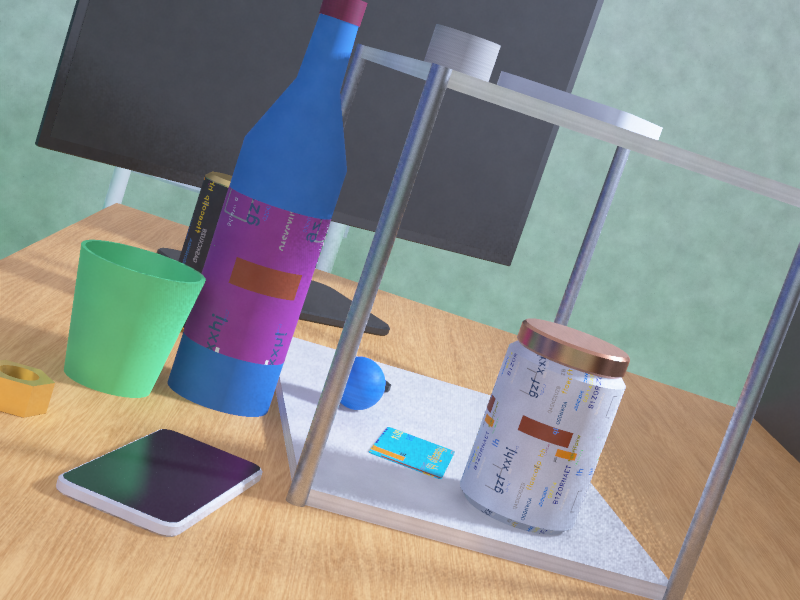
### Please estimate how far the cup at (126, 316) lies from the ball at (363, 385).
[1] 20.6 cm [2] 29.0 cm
1

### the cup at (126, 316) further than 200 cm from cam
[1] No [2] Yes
1

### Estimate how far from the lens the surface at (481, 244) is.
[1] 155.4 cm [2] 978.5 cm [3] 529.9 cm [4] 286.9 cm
1

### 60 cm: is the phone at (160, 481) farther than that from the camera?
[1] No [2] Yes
2

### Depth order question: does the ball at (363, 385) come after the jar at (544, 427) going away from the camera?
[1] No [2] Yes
2

